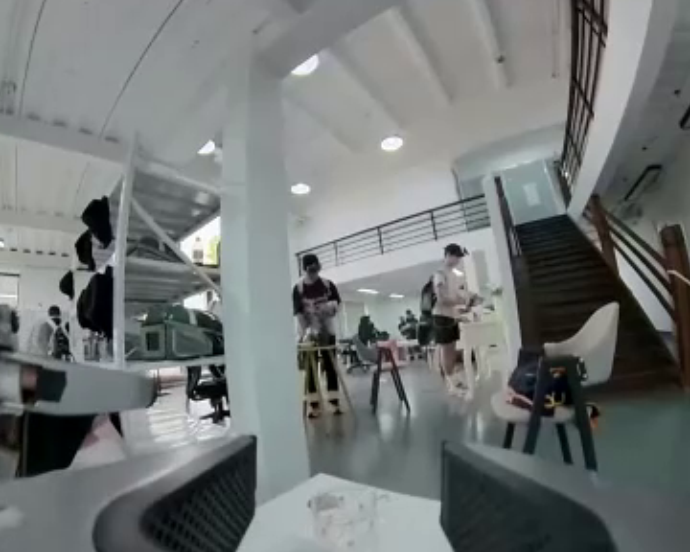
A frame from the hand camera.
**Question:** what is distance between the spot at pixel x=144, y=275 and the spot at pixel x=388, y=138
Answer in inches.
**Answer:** About 236.6in apart.

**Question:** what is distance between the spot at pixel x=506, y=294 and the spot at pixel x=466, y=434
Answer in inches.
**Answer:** About 47.3in apart.

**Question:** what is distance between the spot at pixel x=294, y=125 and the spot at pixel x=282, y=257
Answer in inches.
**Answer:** About 236.6in apart.

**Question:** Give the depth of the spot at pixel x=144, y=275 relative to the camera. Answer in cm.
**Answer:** It's roughly 117.3cm from the lens.

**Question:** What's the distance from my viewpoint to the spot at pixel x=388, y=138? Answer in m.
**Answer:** I'd say 6.038m.

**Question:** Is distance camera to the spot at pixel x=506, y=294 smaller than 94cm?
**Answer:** no

